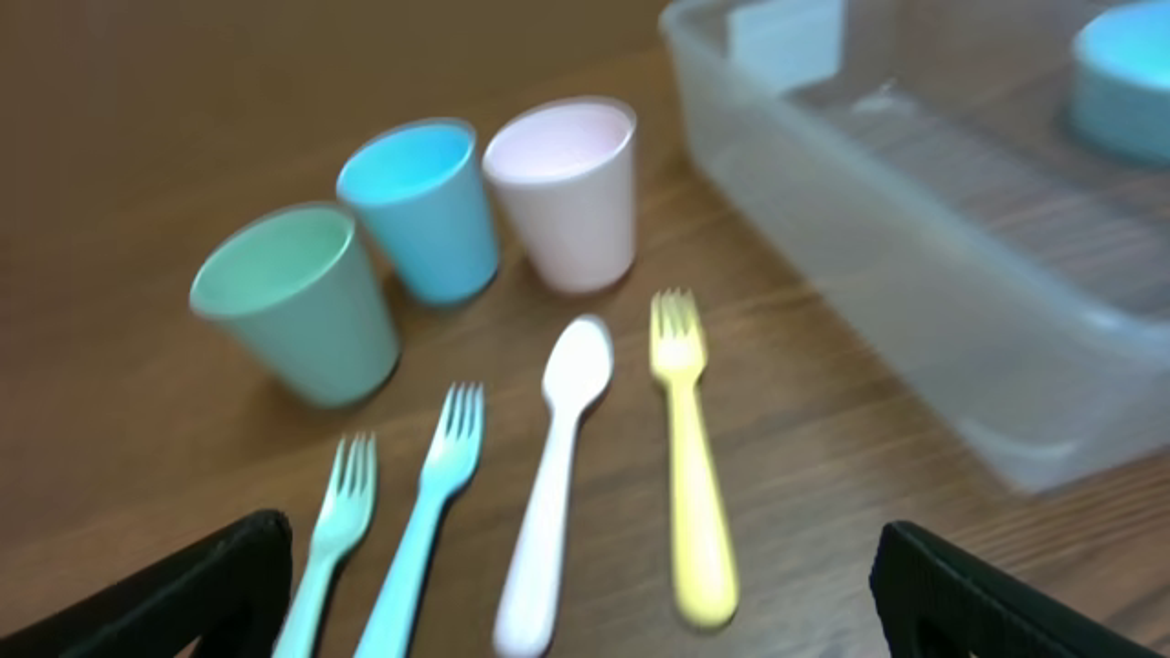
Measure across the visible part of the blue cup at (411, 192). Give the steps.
Physical size ~ 10.6 cm
Endpoints: (398, 127), (435, 304)
Size in pixels = sqrt((435 - 398)**2 + (304 - 127)**2) = 181 px
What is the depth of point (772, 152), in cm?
28.4
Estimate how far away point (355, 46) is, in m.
0.530
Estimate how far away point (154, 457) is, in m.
0.321
